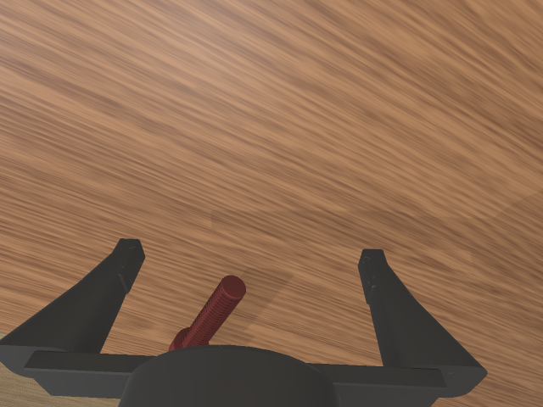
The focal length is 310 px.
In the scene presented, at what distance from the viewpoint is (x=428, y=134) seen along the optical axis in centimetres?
13.3

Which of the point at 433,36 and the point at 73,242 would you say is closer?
the point at 433,36

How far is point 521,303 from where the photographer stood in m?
0.20

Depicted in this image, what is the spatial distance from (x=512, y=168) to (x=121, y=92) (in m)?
0.17

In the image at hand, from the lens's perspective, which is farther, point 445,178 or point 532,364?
point 532,364

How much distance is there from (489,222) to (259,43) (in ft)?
0.47

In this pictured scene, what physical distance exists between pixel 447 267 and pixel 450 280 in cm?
1.2

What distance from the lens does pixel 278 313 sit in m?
0.21

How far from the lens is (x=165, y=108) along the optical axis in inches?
5.07

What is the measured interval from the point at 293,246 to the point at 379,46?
10.5 centimetres

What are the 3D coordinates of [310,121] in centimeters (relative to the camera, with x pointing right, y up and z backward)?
(1.7, 3.5, -13.1)

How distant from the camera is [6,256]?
0.18 metres

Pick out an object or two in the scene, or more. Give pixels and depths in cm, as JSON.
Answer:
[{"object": "bolt", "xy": [211, 314], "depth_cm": 18.0}]

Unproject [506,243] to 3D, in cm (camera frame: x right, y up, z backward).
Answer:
(12.8, -2.2, -16.9)

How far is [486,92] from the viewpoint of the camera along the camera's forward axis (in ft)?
0.40

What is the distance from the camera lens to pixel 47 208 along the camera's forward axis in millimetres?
161

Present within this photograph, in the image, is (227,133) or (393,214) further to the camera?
(393,214)

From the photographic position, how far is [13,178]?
151 mm
